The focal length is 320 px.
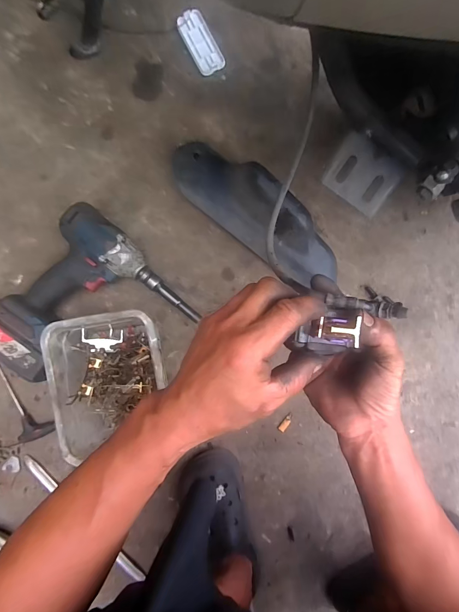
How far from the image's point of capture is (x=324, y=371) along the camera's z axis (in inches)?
11.86

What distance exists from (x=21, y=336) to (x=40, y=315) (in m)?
0.039

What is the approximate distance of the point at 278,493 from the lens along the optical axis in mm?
508

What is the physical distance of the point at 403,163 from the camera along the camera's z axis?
34.4 cm

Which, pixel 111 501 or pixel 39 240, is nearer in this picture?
pixel 111 501

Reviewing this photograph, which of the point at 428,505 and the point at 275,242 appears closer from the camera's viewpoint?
the point at 428,505

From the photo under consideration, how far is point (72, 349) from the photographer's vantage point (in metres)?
0.469

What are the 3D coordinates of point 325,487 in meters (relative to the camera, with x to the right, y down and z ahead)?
(0.162, 0.309, 0.507)

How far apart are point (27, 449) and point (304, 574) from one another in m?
0.511

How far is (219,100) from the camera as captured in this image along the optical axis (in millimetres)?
545

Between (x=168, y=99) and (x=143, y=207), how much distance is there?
0.173m

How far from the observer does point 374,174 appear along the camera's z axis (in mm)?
346

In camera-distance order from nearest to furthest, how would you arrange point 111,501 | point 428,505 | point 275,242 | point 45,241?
point 111,501
point 428,505
point 275,242
point 45,241

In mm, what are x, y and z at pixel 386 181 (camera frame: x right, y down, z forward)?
(168, -131, 349)

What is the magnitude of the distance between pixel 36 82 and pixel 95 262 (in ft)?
1.028

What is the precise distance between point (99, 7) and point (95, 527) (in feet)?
2.123

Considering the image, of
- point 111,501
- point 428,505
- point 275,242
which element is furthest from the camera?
point 275,242

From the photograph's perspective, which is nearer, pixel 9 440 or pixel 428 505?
pixel 428 505

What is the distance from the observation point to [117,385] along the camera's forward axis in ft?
1.463

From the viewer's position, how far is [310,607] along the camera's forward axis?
498 millimetres

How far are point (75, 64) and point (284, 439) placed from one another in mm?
681

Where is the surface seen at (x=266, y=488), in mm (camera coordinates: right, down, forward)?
(63, 310, 512)

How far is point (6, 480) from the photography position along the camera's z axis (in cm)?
52.6
